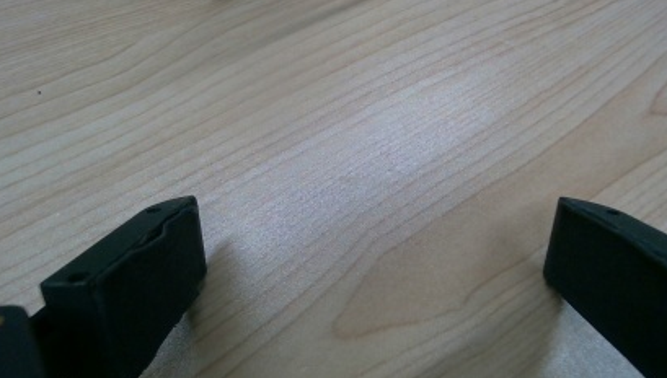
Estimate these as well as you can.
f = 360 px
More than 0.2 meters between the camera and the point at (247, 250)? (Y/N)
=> N
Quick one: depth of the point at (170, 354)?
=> 0.088 meters
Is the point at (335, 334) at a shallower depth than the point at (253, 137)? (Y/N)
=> Y
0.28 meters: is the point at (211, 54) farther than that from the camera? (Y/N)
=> N
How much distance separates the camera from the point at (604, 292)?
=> 0.067 meters
